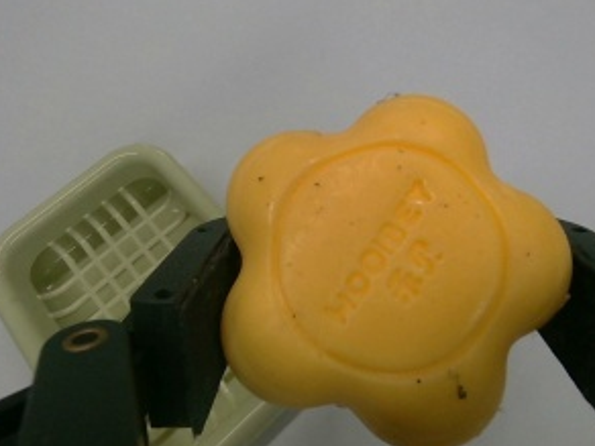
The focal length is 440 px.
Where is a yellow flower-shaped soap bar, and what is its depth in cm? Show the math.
Location: (408, 265)
Opposite edges: (341, 404), (445, 104)
Size in the image = √((445 − 341)² + (404 − 104)²) = 318 px
True size ≈ 5.2 cm
Distance = focal length × true size / size in the image = 440 × 5.2 / 318 = 7.2 cm
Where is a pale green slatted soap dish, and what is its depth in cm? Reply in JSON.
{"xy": [76, 255], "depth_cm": 18.4}
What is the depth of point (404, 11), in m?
0.243
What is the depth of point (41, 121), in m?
0.228
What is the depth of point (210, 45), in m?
0.241
